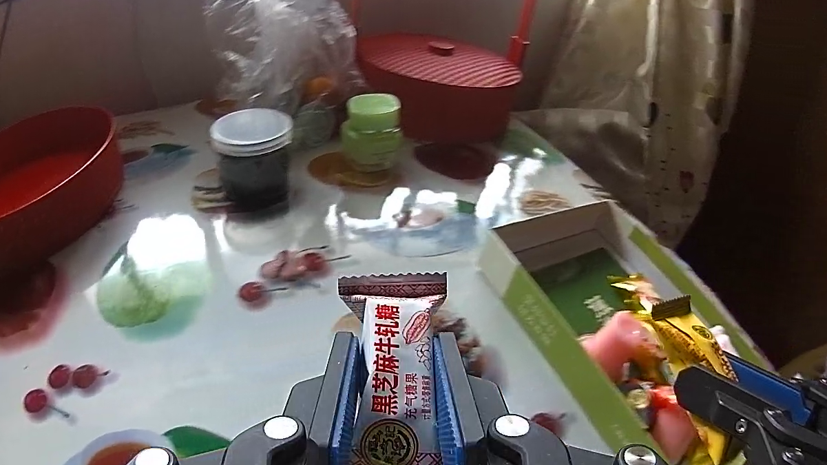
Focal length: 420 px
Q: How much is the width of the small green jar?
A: 2.3 inches.
